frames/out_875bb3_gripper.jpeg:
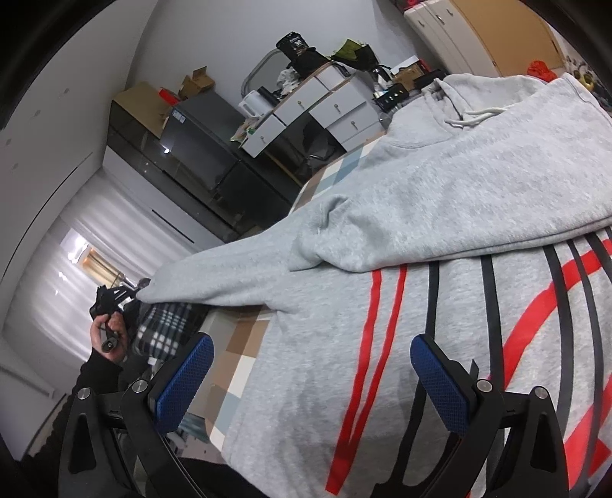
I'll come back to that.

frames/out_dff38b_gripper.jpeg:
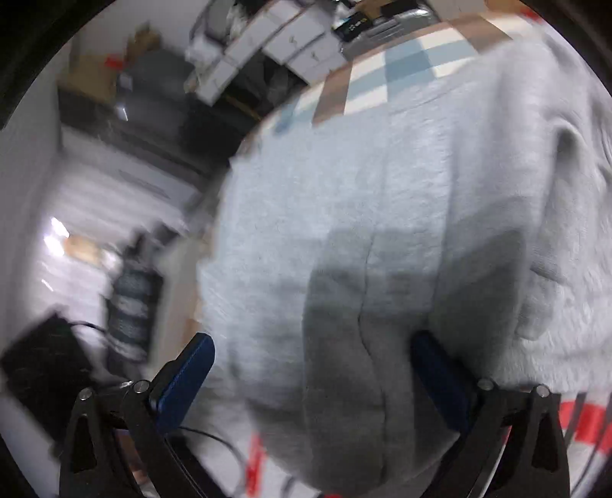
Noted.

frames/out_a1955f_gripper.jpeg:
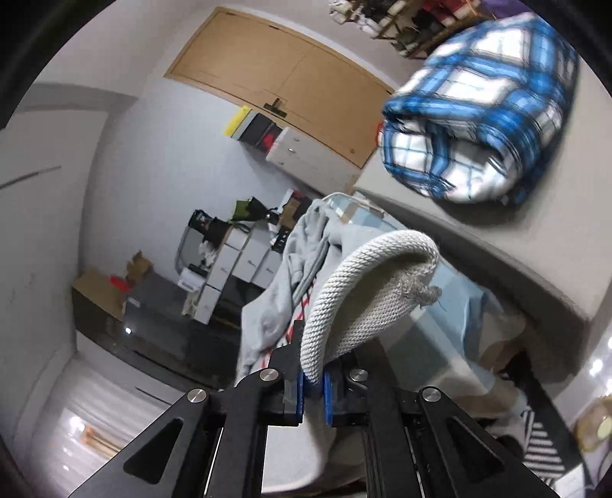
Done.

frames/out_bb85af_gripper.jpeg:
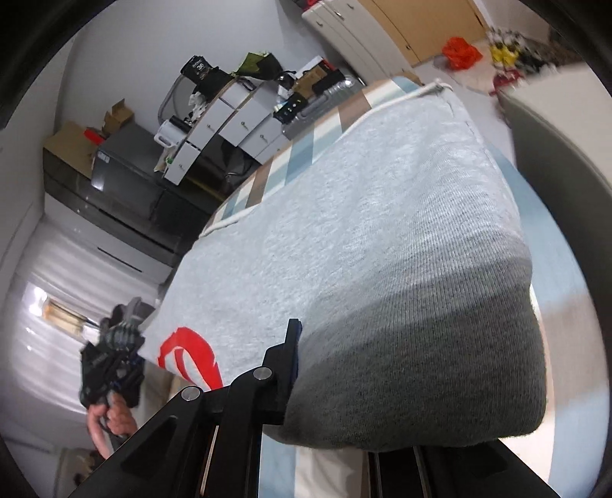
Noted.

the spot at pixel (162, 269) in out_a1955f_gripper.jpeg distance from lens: 200.3 cm.
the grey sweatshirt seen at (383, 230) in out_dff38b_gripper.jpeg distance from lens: 14.9 cm.
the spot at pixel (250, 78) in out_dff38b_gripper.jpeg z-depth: 134.7 cm.
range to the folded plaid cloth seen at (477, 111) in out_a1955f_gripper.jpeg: 8.7 cm.
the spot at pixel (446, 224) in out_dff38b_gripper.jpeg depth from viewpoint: 12.1 cm.
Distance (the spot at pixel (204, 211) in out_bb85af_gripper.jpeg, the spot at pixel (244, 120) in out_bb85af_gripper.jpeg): 83.9 cm.
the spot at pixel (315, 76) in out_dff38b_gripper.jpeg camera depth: 99.4 cm.
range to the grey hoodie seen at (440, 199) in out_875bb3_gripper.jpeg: 21.2 cm.
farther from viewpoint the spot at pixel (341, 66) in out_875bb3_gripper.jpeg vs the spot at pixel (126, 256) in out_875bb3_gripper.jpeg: The spot at pixel (126, 256) in out_875bb3_gripper.jpeg.
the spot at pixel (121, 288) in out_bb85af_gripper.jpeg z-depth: 244.1 cm.
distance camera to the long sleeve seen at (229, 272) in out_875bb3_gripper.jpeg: 35.1 cm.
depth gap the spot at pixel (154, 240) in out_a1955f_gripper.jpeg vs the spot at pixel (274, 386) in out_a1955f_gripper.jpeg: 179.8 cm.
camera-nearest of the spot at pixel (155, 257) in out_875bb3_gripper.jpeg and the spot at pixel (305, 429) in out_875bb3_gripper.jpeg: The spot at pixel (305, 429) in out_875bb3_gripper.jpeg.
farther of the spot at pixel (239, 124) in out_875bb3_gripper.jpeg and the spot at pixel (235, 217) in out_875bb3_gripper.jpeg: The spot at pixel (235, 217) in out_875bb3_gripper.jpeg.
